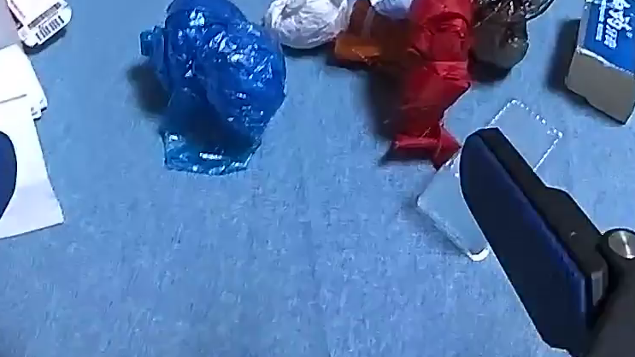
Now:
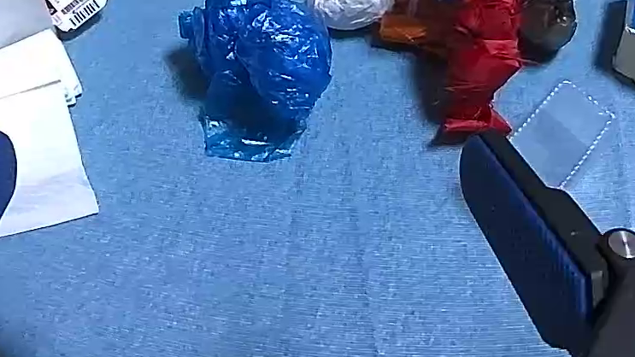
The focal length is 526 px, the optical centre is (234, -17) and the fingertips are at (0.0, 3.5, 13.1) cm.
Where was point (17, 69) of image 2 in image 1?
out of view
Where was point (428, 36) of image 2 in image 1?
[381, 55]
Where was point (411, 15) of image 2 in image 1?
[365, 35]
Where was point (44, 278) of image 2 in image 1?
[12, 286]
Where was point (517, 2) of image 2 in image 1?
[468, 24]
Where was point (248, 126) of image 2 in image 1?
[206, 141]
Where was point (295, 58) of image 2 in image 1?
[250, 77]
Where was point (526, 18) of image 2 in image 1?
[477, 39]
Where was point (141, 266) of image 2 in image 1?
[105, 274]
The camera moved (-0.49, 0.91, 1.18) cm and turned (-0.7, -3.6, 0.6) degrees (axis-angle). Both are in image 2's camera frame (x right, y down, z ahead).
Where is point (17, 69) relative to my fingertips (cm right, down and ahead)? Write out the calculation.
Match in image 1: out of view, so can't triangulate
Estimated depth ≈ 31.5 cm
Right of the camera ≈ -14.0 cm
Down from the camera ≈ 5.6 cm
Offset = (right, down, depth) - fingertips = (-14.0, 5.6, 31.5) - (0.0, 3.5, 13.1) = (-14.0, 2.1, 18.4) cm
Between the fingers? no
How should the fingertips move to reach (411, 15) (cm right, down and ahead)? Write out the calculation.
Match in image 1: (365, 35)
Lens distortion: small
Without the rotation = (365, 35) rotated by (0.7, 3.6, -0.6) degrees = (401, 28)
Shift in y = 28 - 15 = 13 px
Pixels from centre = 28 - (-17) = 45 px
Depth = (focal length · move down - pixels from centre · move ahead) / shift = (526 · 0.91 - 45 · 1.18) / 13 = (478.66 - 53.1) / 13 = 425.56 / 13 = 32.7 cm
Right of the camera ≈ 11.5 cm
Down from the camera ≈ 2.1 cm
Offset = (right, down, depth) - fingertips = (11.5, 2.1, 32.7) - (0.0, 3.5, 13.1) = (11.5, -1.4, 19.6) cm
Between the fingers? no
